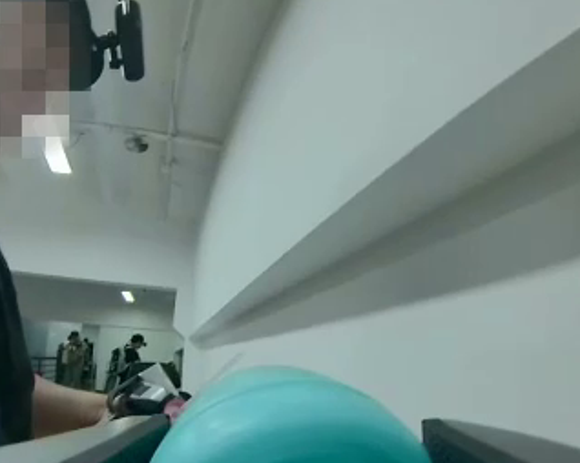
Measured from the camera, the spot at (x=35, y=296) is 215.3 in away.
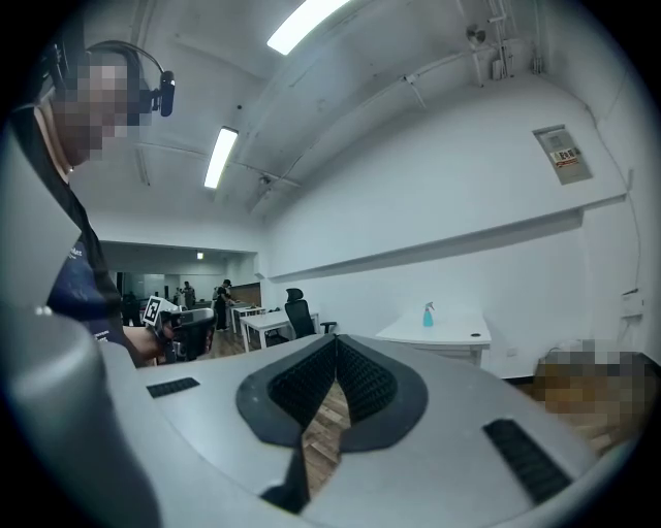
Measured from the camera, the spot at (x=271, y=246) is 134.3 in away.
